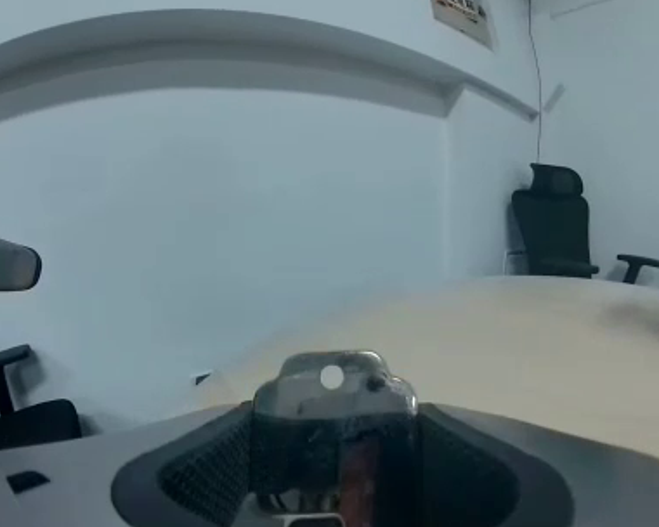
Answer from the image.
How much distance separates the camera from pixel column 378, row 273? 106cm
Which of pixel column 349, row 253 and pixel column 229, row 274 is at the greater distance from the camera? pixel column 349, row 253
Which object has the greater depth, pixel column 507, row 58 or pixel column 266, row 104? pixel column 507, row 58
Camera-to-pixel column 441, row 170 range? 111cm
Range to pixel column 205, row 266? 78cm
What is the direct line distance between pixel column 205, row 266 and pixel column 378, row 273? 66cm
